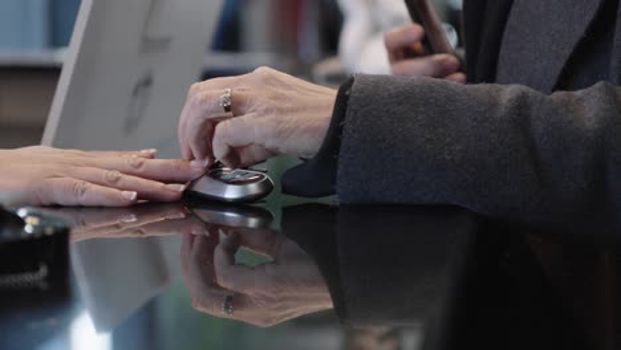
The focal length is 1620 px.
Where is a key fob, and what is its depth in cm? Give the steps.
Position in the image: (231, 184)
Edge pixels: (189, 186), (272, 184)
Apparent size = √((272 − 189)² + (186 − 184)²) = 83 px
Physical size ≈ 6.0 cm
Distance from the camera = focal length × physical size / apparent size = 1620 × 6.0 / 83 = 117.1 cm
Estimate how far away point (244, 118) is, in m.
1.157
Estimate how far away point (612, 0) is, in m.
1.259
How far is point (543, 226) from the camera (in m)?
1.113
